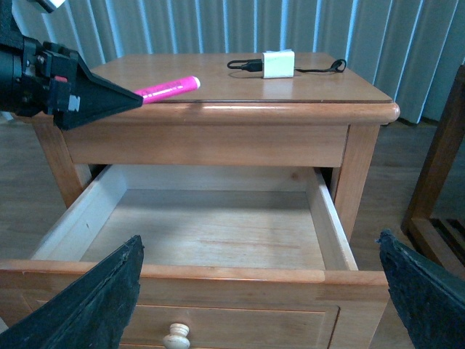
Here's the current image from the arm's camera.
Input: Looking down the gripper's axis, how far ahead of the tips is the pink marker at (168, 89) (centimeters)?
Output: 22.8 centimeters
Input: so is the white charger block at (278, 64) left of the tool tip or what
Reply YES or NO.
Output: NO
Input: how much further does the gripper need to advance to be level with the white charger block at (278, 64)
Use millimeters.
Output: 392 millimeters
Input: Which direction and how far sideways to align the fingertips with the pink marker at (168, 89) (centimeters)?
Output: Left: 7.5 centimeters
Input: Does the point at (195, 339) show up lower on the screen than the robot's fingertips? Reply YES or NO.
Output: YES
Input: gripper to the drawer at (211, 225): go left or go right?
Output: Left
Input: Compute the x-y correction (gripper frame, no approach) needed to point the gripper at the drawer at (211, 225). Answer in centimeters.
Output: Left: 4.4 centimeters / down: 22.5 centimeters
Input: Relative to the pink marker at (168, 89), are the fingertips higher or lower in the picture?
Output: Lower
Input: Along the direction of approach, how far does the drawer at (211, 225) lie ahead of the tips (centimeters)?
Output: 28.4 centimeters
